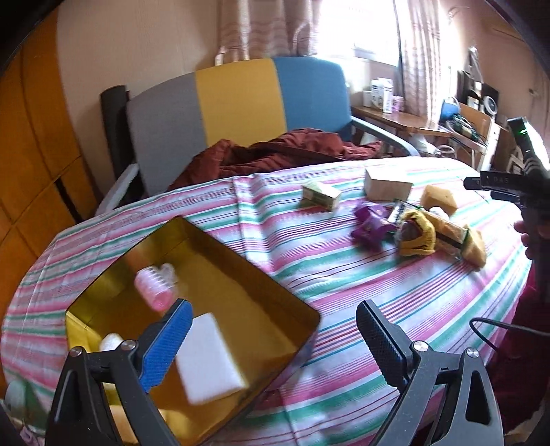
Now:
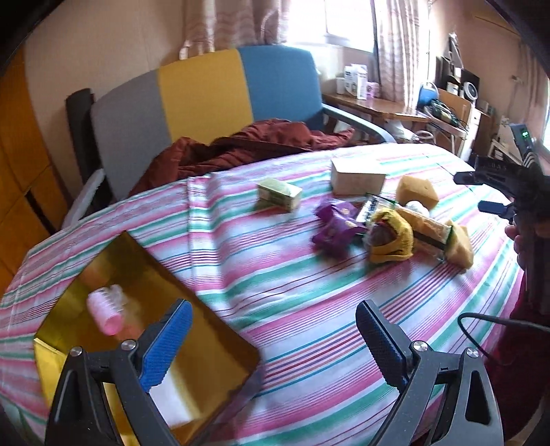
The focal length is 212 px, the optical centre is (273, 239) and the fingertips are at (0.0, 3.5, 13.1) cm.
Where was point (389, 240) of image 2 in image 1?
[416, 236]
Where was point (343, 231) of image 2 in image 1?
[378, 227]
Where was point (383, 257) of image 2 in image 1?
[410, 250]
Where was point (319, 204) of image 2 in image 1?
[356, 206]
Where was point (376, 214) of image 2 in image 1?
[406, 214]
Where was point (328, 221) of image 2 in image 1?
[364, 219]
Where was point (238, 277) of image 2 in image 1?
[287, 262]
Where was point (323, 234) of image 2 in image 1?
[361, 229]
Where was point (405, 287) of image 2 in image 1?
[428, 278]
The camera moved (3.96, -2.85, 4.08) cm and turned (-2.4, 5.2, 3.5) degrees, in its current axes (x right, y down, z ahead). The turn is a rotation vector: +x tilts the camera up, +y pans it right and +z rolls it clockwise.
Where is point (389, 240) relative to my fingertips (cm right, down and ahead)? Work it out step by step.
Match in image 1: (416, 236)
Lens distortion: too large to triangulate
Estimated depth ≈ 23.0 cm
Right of the camera ≈ 14.1 cm
Down from the camera ≈ 0.1 cm
From the fingertips = (right, down, depth) − fingertips = (14.1, 0.1, 23.0) − (0.0, 3.5, 13.1) = (14.1, -3.4, 9.9) cm
Between the fingers? no
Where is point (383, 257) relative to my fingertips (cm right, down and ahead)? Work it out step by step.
Match in image 1: (410, 250)
Lens distortion: noticeable, but triangulation still works here
With the camera's turn undone = (410, 250) rotated by (2.4, -5.2, -3.5) degrees = (384, 233)
Shift in y = 233 − 257 = -24 px
Pixels from centre = 233 − 239 = -6 px
Depth = (focal length × move down − pixels from centre × move ahead) ÷ shift = (212 × (-2.85) − (-6) × 4.08) ÷ (-24) = (-604.2 − (-24.48)) ÷ (-24) = -579.72 ÷ (-24) = 24.2 cm
Right of the camera ≈ 14.0 cm
Down from the camera ≈ 2.2 cm
From the fingertips = (right, down, depth) − fingertips = (14.0, 2.2, 24.2) − (0.0, 3.5, 13.1) = (14.0, -1.3, 11.1) cm
Between the fingers? no
